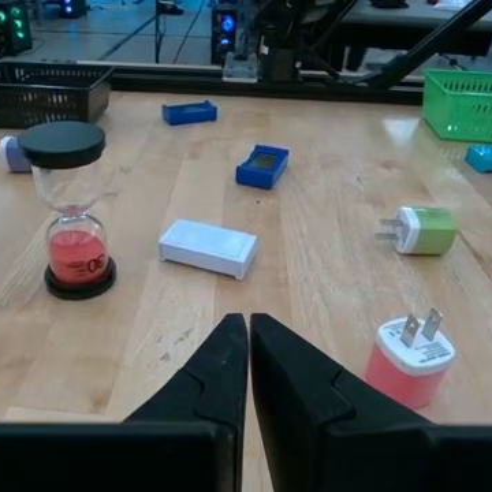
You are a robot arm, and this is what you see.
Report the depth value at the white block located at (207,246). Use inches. 11.7 inches.
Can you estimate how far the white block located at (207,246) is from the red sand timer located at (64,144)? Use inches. 4.5 inches.
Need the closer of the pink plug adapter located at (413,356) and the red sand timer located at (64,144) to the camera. The pink plug adapter.
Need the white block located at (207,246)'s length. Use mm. 63 millimetres.
